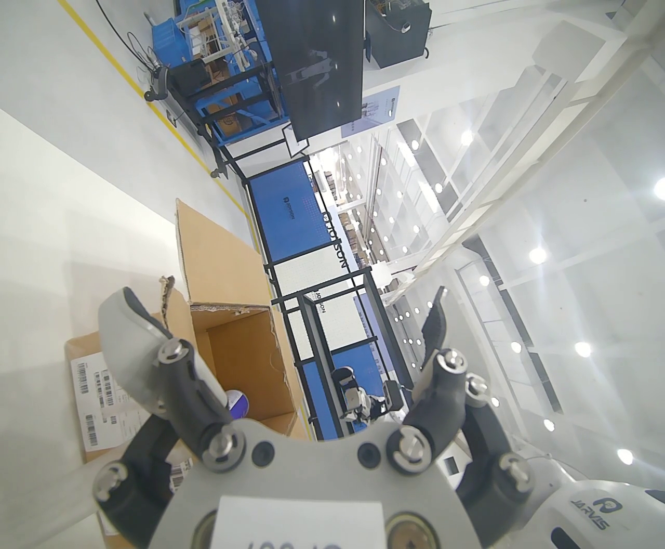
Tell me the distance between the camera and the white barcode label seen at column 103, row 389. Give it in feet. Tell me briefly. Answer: Maybe 0.8 ft.
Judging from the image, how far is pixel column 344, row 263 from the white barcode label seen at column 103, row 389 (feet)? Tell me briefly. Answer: Just about 10.7 ft.
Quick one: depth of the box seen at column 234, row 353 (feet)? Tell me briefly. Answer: 1.8 ft from the camera.
